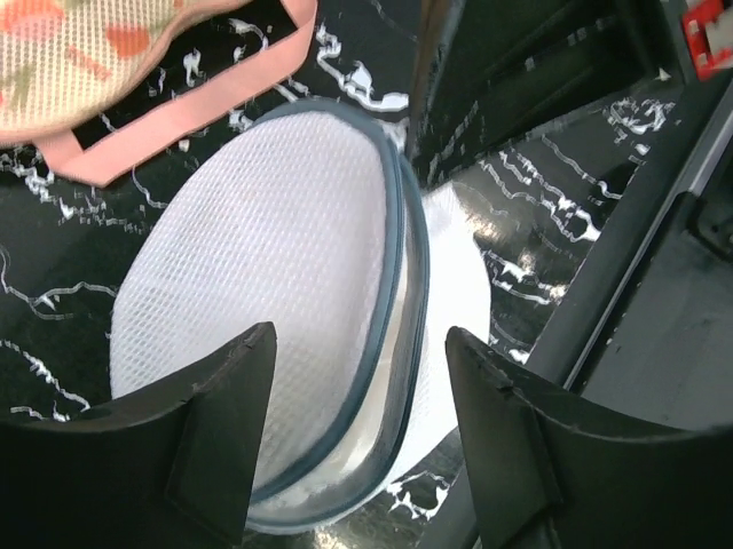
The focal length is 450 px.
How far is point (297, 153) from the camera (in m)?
0.174
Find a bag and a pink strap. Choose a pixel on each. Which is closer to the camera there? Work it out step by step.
Bag: pixel (265, 263), depth ≈ 17.0 cm
Pink strap: pixel (184, 120), depth ≈ 27.1 cm
Depths: 17.0 < 27.1
Closer: bag
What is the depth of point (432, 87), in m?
0.132
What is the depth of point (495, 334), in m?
0.291
